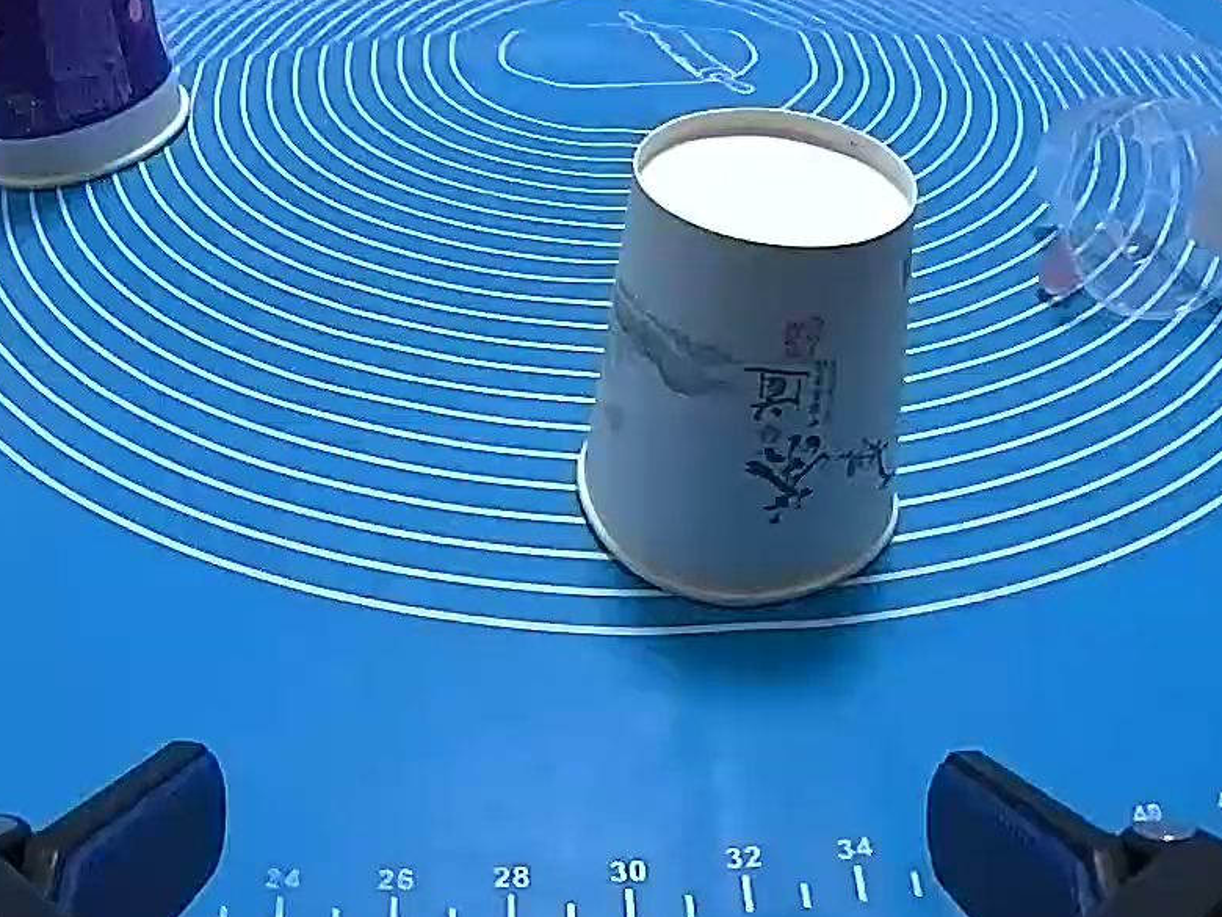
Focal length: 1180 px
If the robot picked up the white paper cup at <751, 373>, would it need to carry it left or right to reach the purple cup at <54, 5>? left
If the white paper cup at <751, 373> were slid to the purple cup at <54, 5>, which way would it move in the image, down or up? up
Judging by depth from the camera, is the white paper cup at <751, 373> closer or farther than the purple cup at <54, 5>? closer
Can you confirm whether the white paper cup at <751, 373> is wider than 4 in? nope
